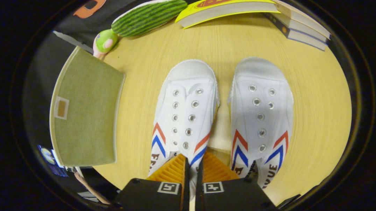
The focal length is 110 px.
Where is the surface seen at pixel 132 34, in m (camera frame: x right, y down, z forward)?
(-0.207, -0.295, 0.290)

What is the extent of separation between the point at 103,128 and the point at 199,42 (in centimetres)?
31.1

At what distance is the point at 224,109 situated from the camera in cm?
16.4

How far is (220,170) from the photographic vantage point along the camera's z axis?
0.09m

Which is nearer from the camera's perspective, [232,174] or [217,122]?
[232,174]

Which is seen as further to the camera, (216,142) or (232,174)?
(216,142)

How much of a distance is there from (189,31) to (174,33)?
4.8 centimetres

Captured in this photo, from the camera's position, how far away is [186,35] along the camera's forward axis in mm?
234

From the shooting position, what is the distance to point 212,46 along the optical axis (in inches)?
7.88

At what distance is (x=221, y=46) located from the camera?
194 millimetres

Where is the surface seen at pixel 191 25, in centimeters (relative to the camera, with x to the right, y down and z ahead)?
(0.5, -25.0, 22.9)

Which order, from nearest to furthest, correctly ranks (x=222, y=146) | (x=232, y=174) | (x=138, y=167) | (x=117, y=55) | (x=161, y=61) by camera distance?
(x=232, y=174), (x=222, y=146), (x=138, y=167), (x=161, y=61), (x=117, y=55)

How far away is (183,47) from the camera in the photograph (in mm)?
222

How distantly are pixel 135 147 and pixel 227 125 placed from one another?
0.18 meters

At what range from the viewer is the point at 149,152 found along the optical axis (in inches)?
7.35

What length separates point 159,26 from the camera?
0.957 feet

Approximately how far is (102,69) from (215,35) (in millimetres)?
276

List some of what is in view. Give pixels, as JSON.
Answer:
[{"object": "olive-green fabric storage box", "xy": [84, 112]}, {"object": "yellow book", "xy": [225, 7]}, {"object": "green striped plush toy", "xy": [147, 16]}, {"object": "wooden table", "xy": [319, 112]}]
